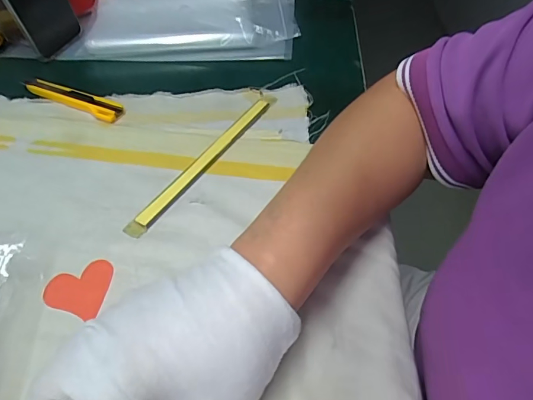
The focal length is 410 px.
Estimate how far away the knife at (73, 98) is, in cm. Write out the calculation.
Opposite edges: (23, 82), (121, 115)
Physical size parallel to the image plane: about 10.3 cm
Apparent size = sqrt((121 - 23)^2 + (115 - 82)^2) = 103 px
Distance = focal length * physical size / apparent size = 410 * 10.3 / 103 = 41.0 cm
